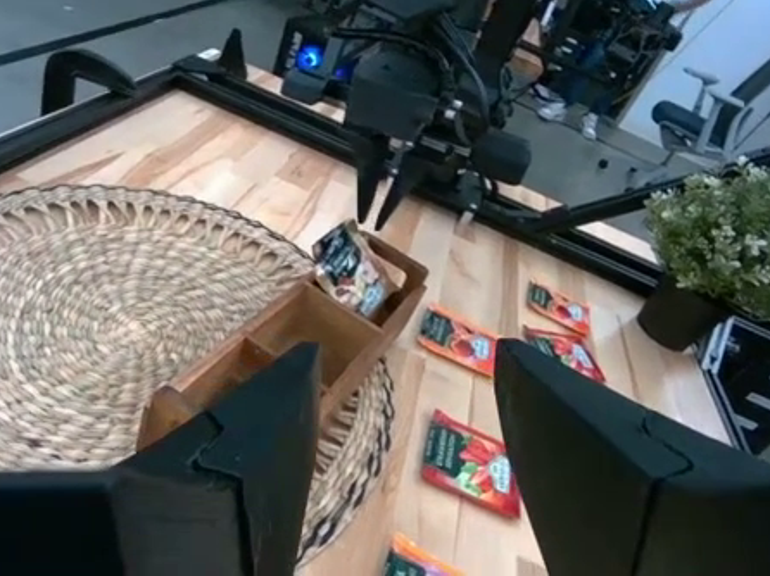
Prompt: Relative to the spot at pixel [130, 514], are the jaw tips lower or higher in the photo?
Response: higher

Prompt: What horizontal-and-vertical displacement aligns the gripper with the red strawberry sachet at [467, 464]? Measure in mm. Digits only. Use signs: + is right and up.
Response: [67, -217]

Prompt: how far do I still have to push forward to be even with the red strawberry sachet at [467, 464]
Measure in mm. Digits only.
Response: 238

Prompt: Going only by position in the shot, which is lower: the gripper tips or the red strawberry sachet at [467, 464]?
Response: the red strawberry sachet at [467, 464]

